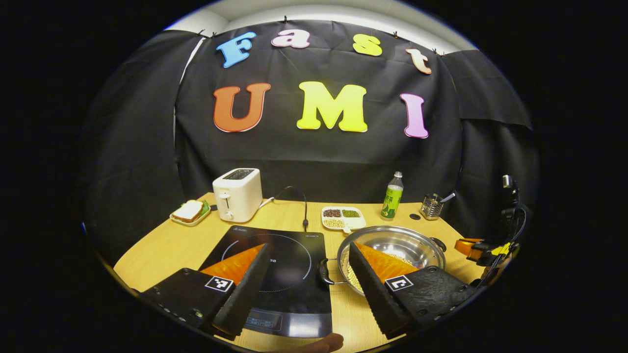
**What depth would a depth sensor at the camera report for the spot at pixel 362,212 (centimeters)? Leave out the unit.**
61.9

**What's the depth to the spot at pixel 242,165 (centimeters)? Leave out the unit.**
75.1

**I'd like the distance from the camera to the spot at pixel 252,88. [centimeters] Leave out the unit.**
63.3

